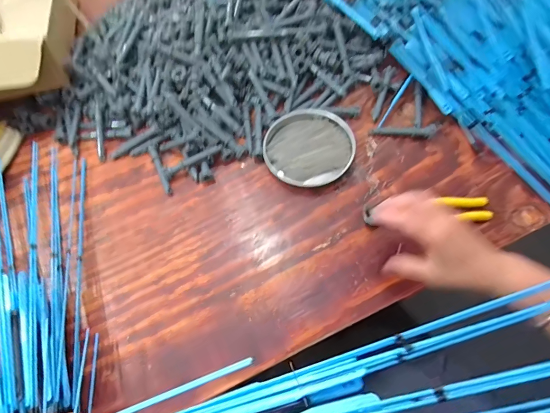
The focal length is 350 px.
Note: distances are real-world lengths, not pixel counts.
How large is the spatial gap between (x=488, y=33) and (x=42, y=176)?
0.711 meters

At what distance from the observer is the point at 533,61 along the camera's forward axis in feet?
1.644

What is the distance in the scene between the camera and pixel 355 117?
1.853 feet

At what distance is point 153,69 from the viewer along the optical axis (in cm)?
58.1

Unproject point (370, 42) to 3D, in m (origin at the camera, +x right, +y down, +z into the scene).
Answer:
(0.161, -0.276, 0.593)

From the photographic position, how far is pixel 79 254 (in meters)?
0.484

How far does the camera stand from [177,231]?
1.643 feet

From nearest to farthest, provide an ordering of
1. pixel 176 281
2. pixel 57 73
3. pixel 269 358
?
pixel 269 358 → pixel 176 281 → pixel 57 73

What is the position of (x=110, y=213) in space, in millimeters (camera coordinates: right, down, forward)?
(-243, 11, 519)

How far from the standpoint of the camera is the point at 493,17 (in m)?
0.523

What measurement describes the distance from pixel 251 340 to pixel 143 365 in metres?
0.132

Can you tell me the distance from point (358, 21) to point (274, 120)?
0.743 ft

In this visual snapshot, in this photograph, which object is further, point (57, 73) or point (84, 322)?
point (57, 73)

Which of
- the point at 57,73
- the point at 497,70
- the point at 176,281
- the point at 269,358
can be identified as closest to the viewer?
the point at 269,358

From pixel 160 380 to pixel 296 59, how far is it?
0.503 m

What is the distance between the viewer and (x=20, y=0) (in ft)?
1.901

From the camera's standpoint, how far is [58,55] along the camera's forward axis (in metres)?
0.574

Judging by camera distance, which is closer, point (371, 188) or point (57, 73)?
point (371, 188)

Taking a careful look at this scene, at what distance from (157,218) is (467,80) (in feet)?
1.644

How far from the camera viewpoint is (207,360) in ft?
1.371

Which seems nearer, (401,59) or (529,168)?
(529,168)

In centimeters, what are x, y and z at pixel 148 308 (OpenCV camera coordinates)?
(-16.4, 13.2, 45.6)

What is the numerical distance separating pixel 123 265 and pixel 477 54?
0.595 m
